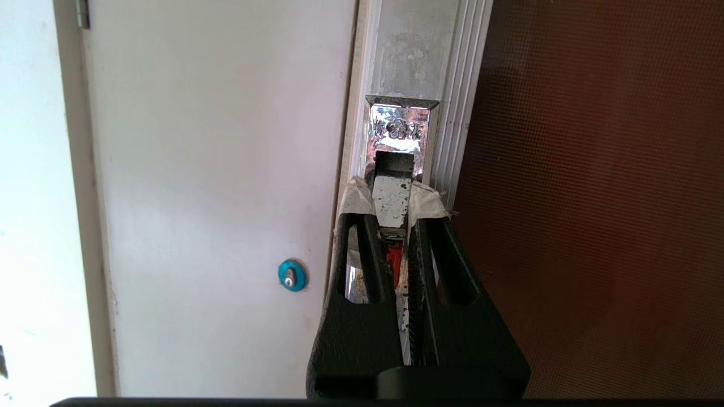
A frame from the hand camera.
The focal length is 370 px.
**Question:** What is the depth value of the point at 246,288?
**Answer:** 56.1 cm

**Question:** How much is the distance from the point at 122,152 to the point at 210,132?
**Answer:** 17.6 cm

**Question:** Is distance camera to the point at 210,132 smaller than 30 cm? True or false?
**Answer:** false

